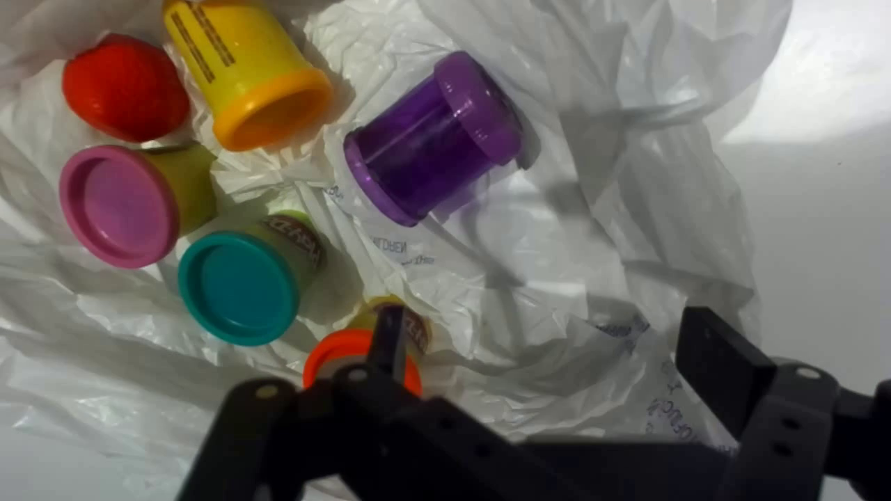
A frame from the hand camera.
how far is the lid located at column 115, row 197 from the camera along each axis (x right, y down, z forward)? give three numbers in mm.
(-135, -23, 207)

